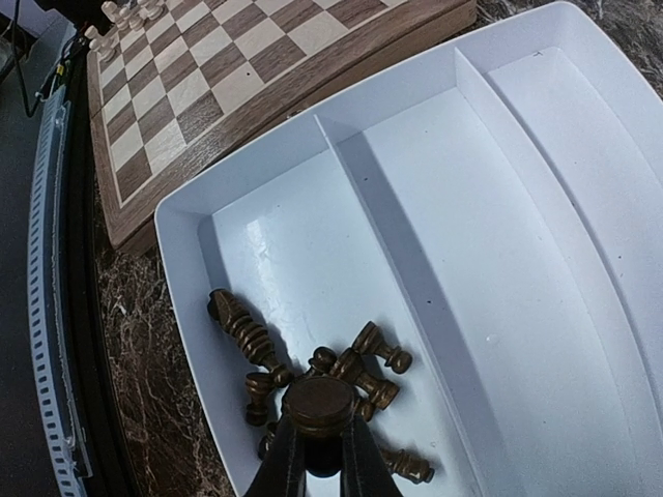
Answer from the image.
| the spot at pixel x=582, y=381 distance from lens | 12.7 cm. |
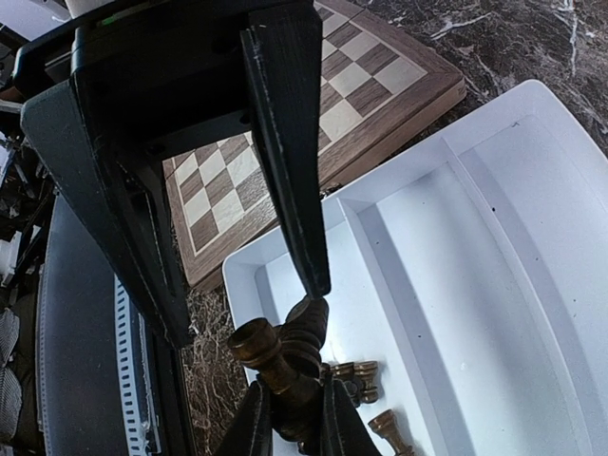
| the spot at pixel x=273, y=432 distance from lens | 6.5 cm. |
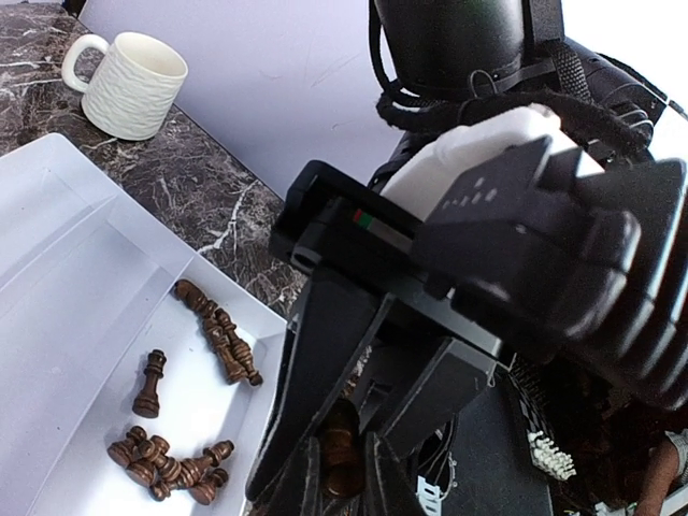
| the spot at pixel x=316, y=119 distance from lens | 50.2 cm. |
